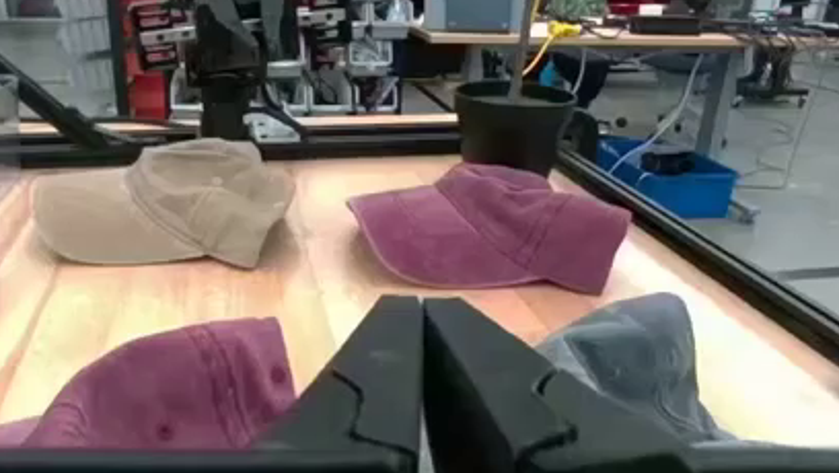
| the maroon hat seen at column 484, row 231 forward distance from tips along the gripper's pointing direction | 35.3cm. |
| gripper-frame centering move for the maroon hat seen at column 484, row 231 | 8.5cm to the right; 14.1cm down. |
